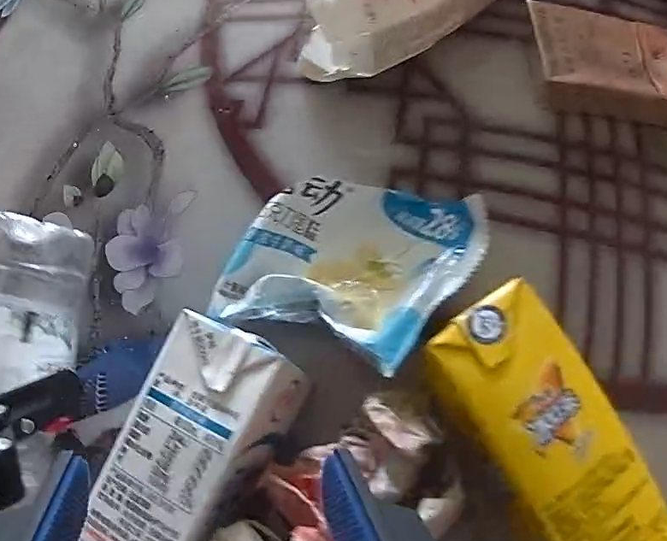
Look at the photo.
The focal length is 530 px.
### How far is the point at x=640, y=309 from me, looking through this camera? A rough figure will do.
0.20 metres.

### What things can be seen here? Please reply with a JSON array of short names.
["blue and white pouch", "yellow carton", "white carton with printed text", "brown box", "pale carton at the top", "clear plastic item", "crumpled wrappers", "blue gripper fingers", "patterned surface"]

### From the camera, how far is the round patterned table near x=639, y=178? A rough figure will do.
0.22 metres.

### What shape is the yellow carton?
A rectangular box

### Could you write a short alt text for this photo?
Cartons, a snack pouch and crumpled wrappers lie on a patterned surface in front of a gripper.

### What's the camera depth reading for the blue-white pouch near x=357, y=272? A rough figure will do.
0.21 metres.

